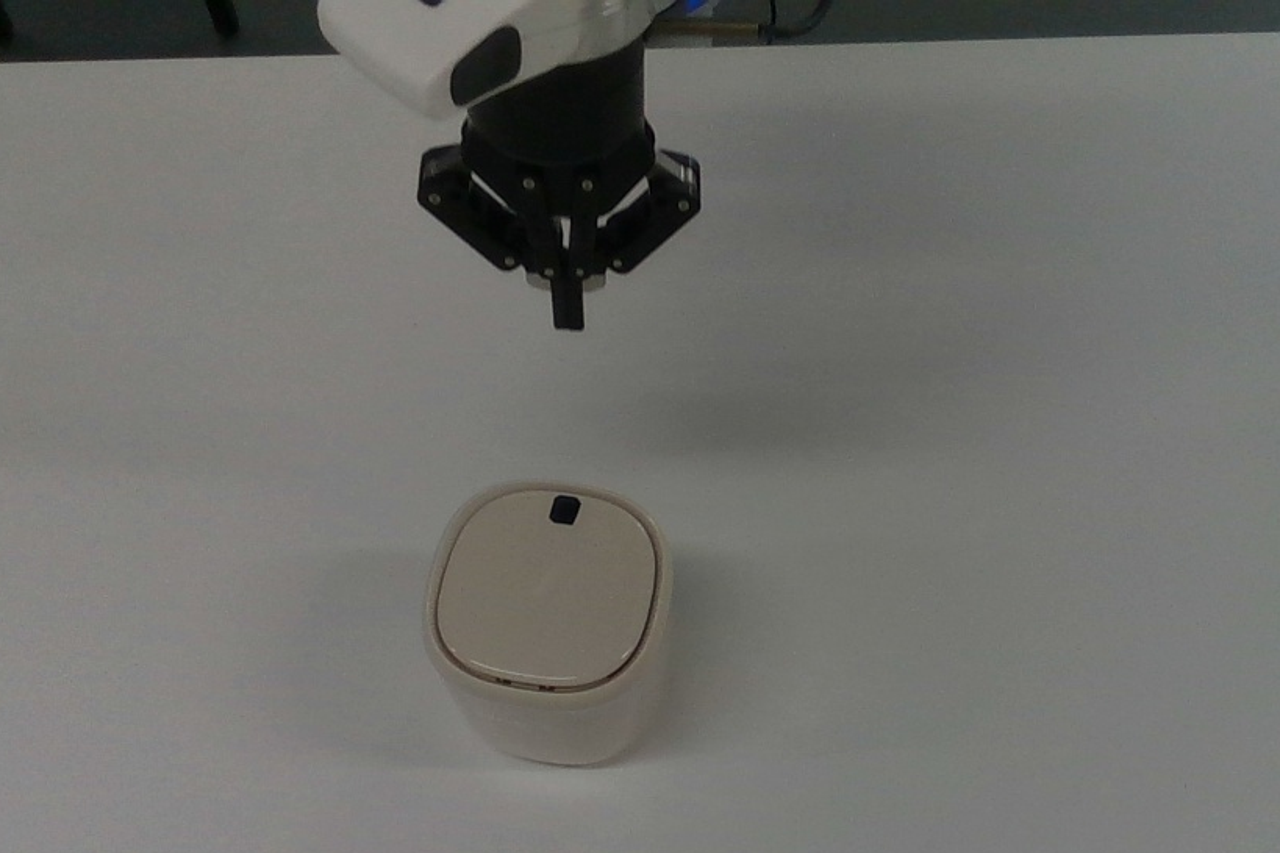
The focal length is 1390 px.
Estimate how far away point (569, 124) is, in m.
0.549
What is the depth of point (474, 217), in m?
0.622
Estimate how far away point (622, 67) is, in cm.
54.2
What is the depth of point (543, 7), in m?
0.488
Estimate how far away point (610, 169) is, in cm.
60.0
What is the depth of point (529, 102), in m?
0.539
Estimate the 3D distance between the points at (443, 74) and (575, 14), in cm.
5.5
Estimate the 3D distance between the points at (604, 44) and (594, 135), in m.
0.046
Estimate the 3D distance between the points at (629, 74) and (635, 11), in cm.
3.4
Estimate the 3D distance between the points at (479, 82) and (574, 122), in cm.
6.1
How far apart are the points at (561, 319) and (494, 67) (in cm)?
19.6
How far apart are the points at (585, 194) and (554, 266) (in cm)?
5.4
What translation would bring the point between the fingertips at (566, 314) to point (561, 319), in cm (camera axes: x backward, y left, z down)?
1.1, 0.1, 0.4
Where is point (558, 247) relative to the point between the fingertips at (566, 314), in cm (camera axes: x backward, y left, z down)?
3.8, -0.1, -2.5
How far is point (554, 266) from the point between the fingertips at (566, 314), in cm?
4.8
